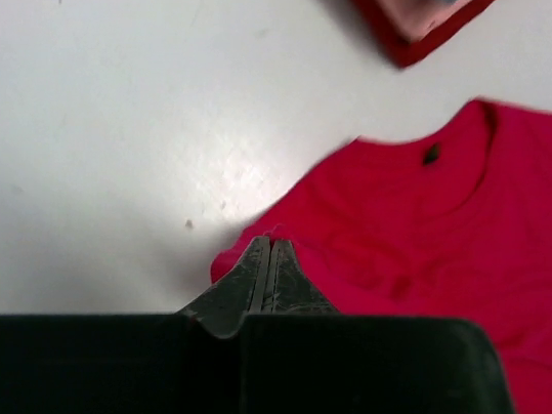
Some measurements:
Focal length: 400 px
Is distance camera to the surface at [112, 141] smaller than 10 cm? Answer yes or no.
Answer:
No
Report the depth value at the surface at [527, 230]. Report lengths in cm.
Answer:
39.4 cm
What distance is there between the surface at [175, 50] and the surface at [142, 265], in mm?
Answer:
168 mm
